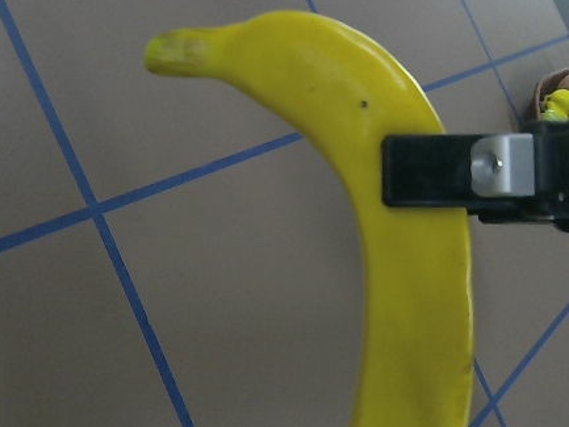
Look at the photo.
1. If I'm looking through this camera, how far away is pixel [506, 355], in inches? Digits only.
33.0
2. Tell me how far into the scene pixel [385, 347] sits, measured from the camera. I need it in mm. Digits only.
203
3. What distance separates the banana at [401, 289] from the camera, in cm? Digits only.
20.0
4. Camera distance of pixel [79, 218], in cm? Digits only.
48.7
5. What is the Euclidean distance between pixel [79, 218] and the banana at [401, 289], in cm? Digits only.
35.3
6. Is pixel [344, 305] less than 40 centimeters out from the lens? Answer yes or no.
No.
